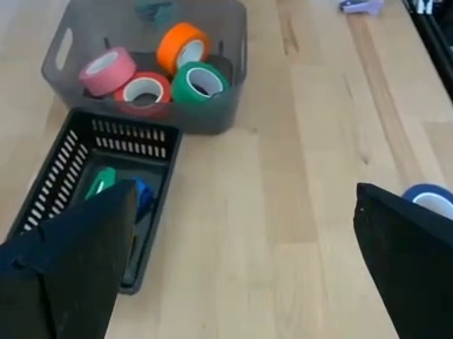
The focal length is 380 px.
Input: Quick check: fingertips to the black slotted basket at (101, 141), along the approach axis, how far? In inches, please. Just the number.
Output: 10.4
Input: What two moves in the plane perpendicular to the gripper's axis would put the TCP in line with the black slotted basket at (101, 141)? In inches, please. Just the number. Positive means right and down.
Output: -4.7, 3.4
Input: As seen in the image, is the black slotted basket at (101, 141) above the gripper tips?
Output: yes
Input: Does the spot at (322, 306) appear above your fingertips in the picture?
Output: no
